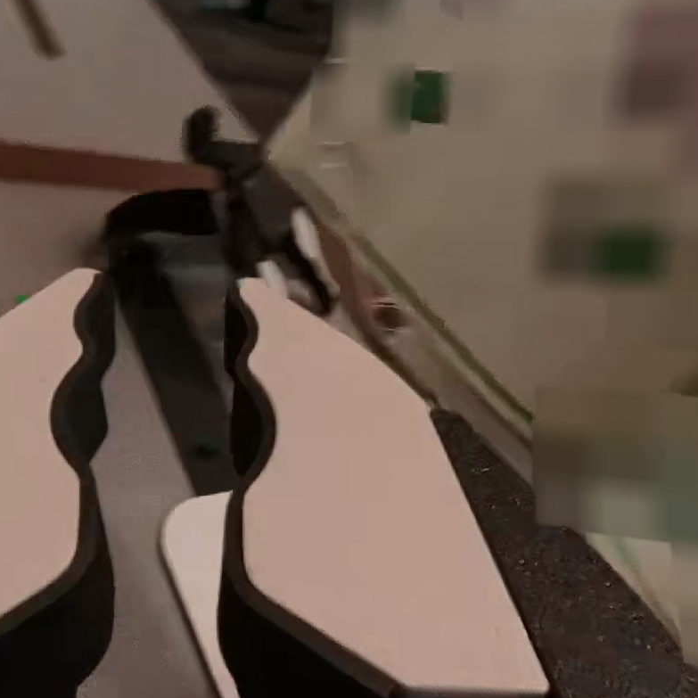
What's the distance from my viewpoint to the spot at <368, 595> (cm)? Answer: Looks like 7 cm.
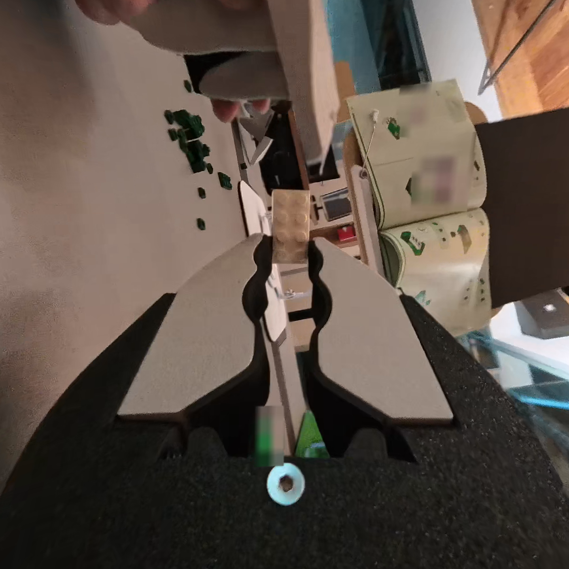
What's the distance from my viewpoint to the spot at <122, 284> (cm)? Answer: Looks like 15 cm.
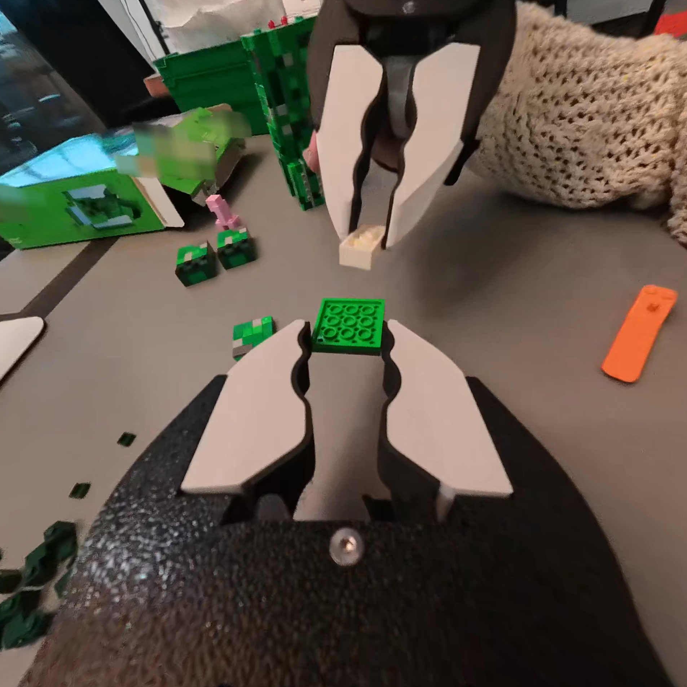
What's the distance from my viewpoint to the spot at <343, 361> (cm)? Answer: Looks like 20 cm.
